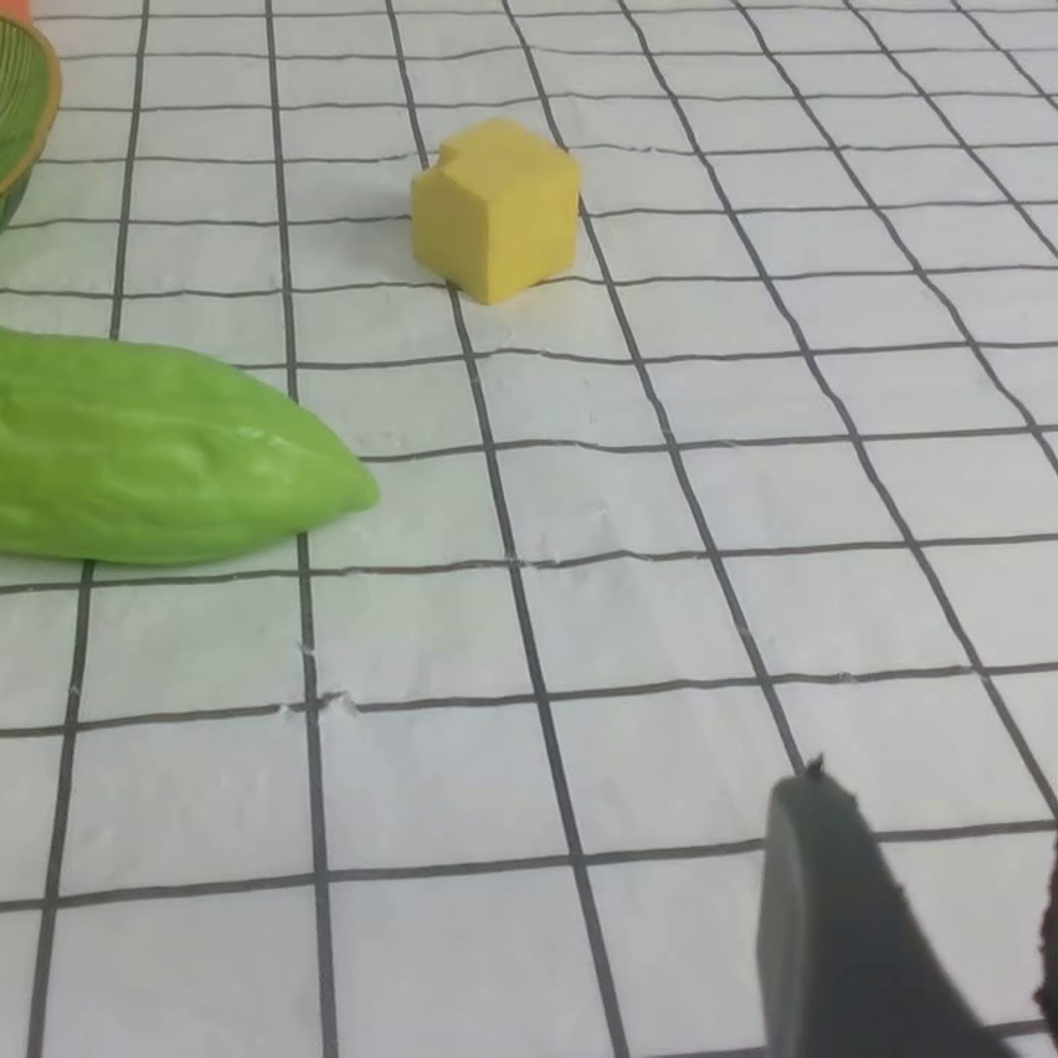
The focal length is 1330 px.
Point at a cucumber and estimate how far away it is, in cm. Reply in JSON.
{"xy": [58, 443], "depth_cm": 27.7}
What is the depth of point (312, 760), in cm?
26.3
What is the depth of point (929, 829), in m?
0.258
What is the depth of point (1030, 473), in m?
0.339
